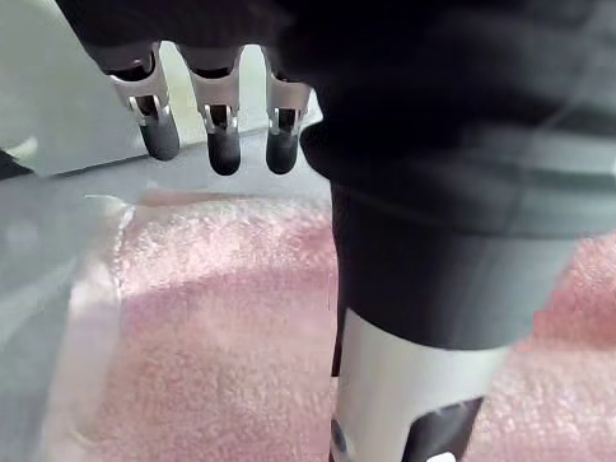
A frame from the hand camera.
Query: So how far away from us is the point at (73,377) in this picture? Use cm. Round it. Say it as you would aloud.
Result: Eighteen centimetres
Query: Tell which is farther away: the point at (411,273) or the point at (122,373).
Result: The point at (122,373)
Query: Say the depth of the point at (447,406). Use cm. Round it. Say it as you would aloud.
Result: Six centimetres
